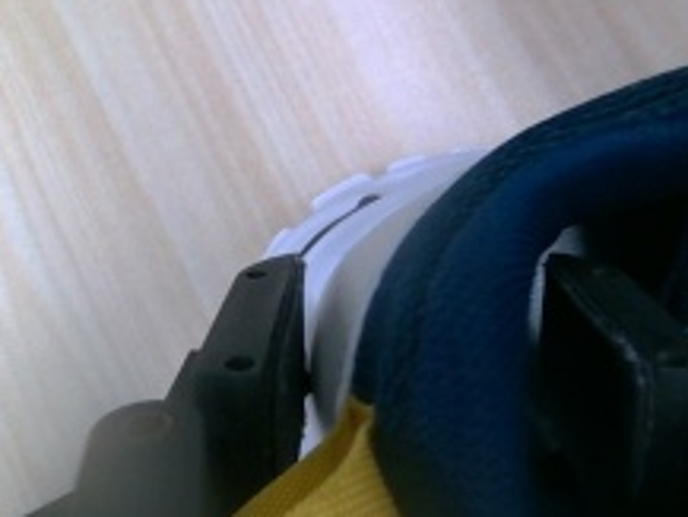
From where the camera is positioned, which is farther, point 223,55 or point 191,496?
point 223,55

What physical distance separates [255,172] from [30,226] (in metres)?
0.06

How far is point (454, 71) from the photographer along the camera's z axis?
15.7 centimetres

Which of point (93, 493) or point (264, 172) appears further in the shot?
point (264, 172)

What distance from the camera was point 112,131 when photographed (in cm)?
16.5

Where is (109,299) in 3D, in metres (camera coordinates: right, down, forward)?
(-0.055, 0.010, 0.164)

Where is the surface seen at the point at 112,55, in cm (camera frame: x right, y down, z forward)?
(-5.5, -4.8, 16.5)

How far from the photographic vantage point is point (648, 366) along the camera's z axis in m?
0.07

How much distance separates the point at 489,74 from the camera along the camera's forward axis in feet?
0.51

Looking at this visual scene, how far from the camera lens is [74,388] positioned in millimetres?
165

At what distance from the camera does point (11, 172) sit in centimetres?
16.7

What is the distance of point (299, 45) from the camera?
16.1 centimetres

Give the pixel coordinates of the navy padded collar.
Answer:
(486,315)

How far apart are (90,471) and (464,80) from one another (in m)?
0.12

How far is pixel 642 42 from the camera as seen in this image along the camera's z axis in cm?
15.3

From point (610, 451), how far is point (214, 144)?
0.380 ft

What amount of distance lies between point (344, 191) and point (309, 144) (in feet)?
0.05
